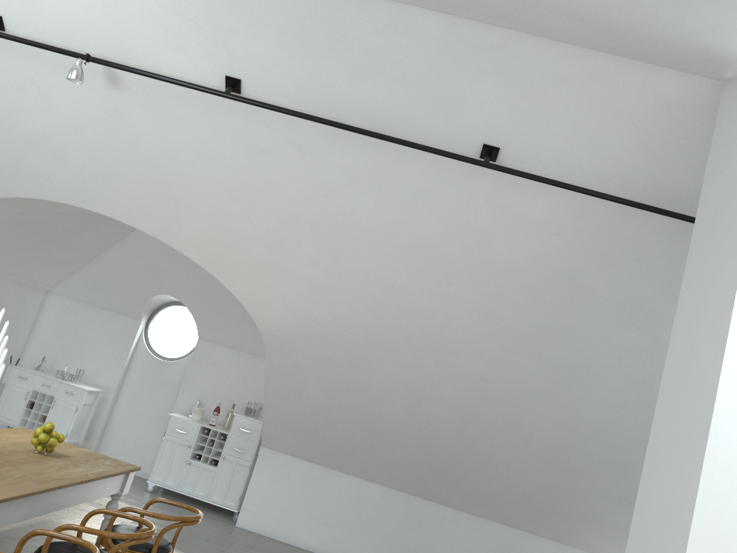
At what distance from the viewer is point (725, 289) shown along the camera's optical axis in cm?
313

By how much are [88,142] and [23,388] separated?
4118 millimetres

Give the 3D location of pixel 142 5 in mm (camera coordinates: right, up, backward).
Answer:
(-1551, 1866, -4642)

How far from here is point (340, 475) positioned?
25.9ft

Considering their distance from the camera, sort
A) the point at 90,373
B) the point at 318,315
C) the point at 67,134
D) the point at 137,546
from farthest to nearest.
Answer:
the point at 90,373
the point at 318,315
the point at 67,134
the point at 137,546

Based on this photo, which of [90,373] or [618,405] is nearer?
[618,405]

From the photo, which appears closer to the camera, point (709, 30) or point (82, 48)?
point (709, 30)

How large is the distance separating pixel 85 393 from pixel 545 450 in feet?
17.7

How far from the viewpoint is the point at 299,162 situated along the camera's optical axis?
517 centimetres

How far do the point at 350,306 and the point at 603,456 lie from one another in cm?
280

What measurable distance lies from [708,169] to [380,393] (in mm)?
3877

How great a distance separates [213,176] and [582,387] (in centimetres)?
360

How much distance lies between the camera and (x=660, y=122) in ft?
13.8

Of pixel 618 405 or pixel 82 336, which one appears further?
pixel 82 336

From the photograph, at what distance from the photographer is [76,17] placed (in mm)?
4852

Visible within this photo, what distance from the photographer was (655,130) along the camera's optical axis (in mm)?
4247

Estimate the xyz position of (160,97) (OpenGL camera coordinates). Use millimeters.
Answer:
(-1568, 1351, -5117)

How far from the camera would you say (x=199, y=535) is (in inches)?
276

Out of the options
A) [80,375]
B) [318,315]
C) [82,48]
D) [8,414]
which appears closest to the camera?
[82,48]

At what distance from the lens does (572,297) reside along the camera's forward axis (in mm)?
5312

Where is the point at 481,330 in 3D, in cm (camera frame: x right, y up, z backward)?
(96, -45, -581)

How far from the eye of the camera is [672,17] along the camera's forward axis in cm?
271

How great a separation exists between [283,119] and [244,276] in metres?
1.74
